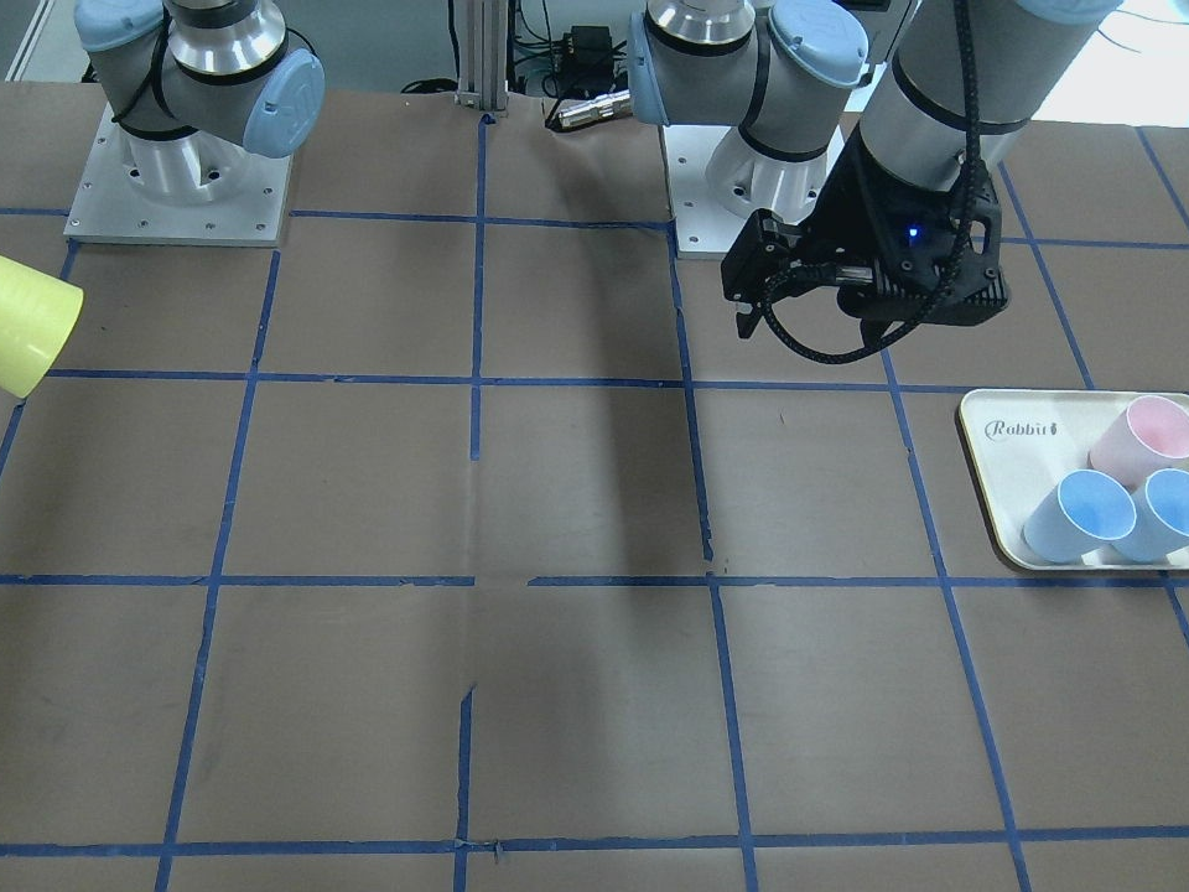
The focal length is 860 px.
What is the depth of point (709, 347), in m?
1.011
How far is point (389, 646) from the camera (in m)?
0.819
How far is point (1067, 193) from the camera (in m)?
1.162
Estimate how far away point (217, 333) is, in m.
0.988
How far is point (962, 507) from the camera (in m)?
0.918
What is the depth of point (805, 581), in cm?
86.9
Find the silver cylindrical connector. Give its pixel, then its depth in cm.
(608, 107), 117.0 cm
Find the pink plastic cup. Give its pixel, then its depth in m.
(1152, 435), 0.922 m
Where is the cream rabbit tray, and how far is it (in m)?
(1021, 444), 0.954 m
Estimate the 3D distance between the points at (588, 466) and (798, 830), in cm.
39.7
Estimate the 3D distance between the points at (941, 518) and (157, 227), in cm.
95.7
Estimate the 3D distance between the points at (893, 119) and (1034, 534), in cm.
60.2
